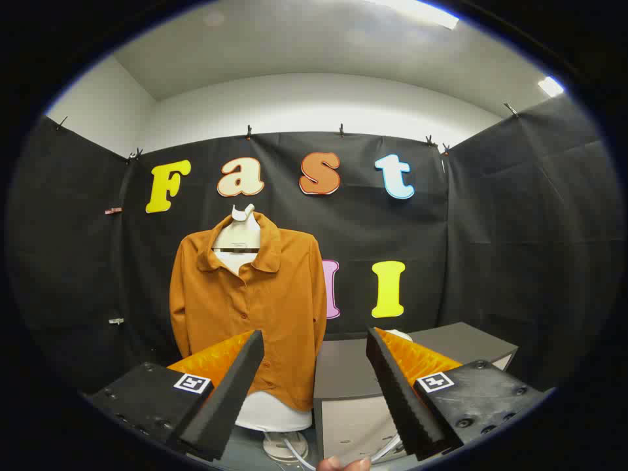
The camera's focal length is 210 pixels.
What's the range from the camera to the orange-brown buttoned shirt near [250, 304]? No need to be exact. Say it as you would aloud.

Forty-nine centimetres.

Quick one: depth of the white torso form near [239, 237]? No need to be exact. Say it as you would aloud.

Fifty-three centimetres.

distance from camera to the spot at [184, 252]? No need to be exact. Say it as you would aloud.

Fifty-one centimetres.

Estimate the camera's range to the spot at [356, 363]. No need to be exact. Say it as you would aloud.

Forty-three centimetres.

What's the distance between the white torso form near [239, 237] and the orange-brown buttoned shirt near [250, 304]? No need to be exact. Say it as you would aloud.

Twenty centimetres.

what is distance of the spot at [330, 149] to the camera
No need to be exact. Say it as you would aloud.

Ninety-nine centimetres.

Taking depth into account, what's the distance between the spot at [330, 149] and the spot at [265, 400]? No need to be exact. Say it as you would aloud.

One hundred nineteen centimetres.

